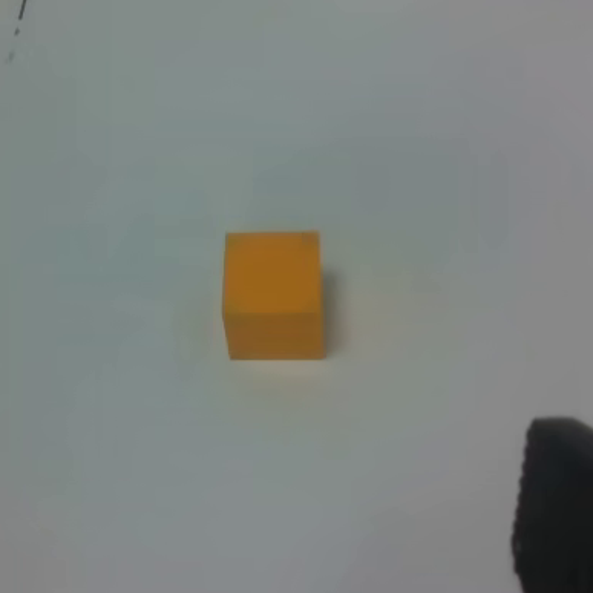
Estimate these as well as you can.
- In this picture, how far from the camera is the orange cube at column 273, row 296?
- Estimated at 381 millimetres.
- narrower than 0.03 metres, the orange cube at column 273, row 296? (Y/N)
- N
